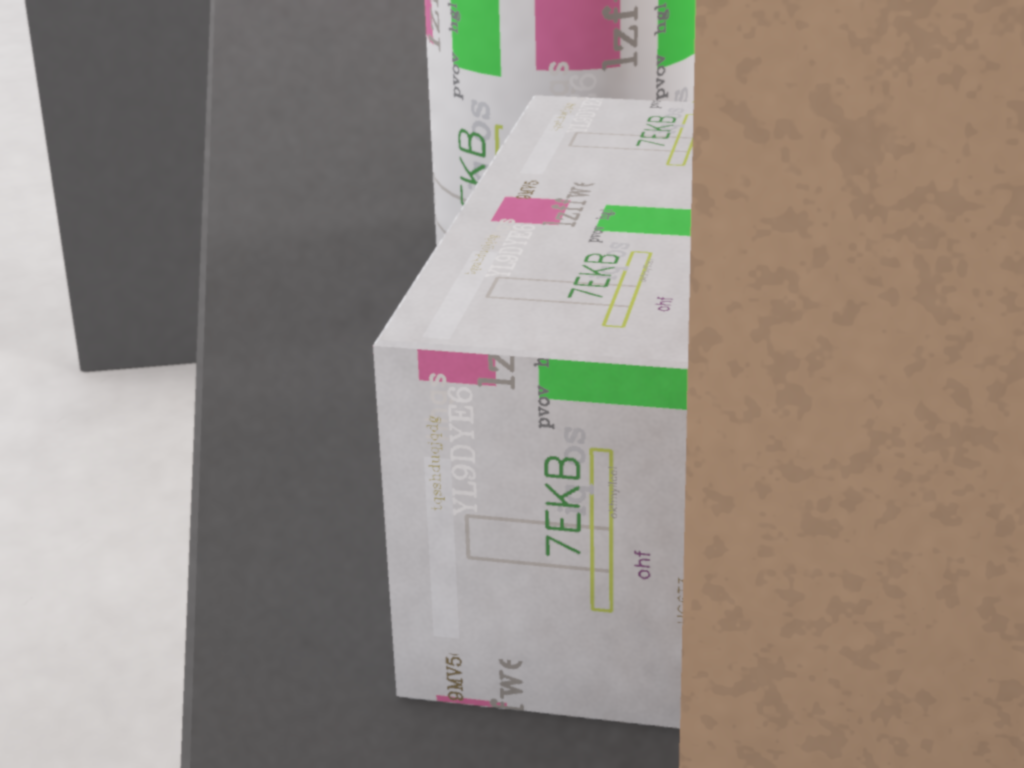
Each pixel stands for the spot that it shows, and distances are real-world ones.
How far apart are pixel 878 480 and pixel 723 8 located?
0.06 metres

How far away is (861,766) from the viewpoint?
9.13 inches

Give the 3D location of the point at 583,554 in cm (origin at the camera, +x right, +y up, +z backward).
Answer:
(1.2, -2.9, -30.7)

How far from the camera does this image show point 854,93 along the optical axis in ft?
0.63

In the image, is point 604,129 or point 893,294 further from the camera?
point 604,129

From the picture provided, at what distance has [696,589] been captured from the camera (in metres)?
0.23

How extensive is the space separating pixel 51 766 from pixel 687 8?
0.98 m

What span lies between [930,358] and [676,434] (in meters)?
0.09

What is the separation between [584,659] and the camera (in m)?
0.32

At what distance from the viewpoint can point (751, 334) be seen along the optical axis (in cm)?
20.9

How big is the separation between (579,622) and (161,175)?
1507 millimetres

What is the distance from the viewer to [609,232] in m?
0.34

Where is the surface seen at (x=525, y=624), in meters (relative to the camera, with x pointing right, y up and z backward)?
(0.002, -0.042, -0.316)

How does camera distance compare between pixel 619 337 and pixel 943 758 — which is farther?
pixel 619 337

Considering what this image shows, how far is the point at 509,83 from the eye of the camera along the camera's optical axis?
1.488ft

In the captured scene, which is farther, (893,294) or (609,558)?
(609,558)

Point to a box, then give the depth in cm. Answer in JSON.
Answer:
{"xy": [547, 424], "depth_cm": 29.7}

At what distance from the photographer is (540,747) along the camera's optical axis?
31.7cm
